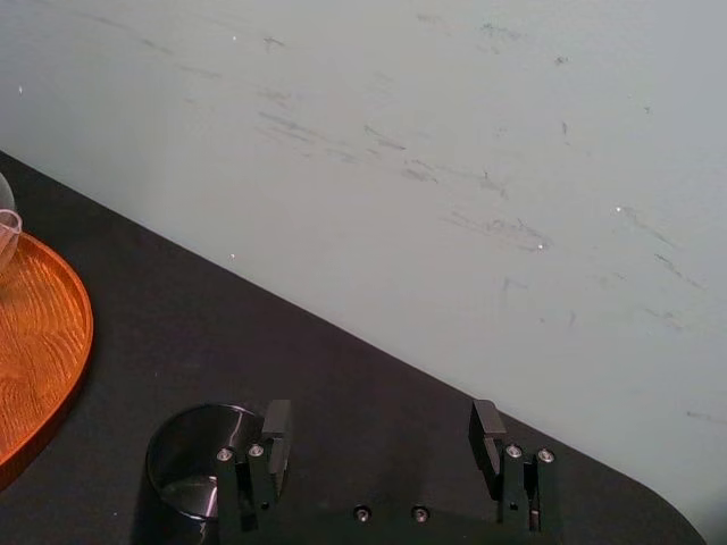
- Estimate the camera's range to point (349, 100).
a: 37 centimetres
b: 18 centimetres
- a
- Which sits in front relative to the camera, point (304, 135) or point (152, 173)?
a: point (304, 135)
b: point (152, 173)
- a
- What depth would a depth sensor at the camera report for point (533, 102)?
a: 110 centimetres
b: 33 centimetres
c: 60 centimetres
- b
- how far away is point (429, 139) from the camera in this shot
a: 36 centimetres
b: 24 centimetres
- a
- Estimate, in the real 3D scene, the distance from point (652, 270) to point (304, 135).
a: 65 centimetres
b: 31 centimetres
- b
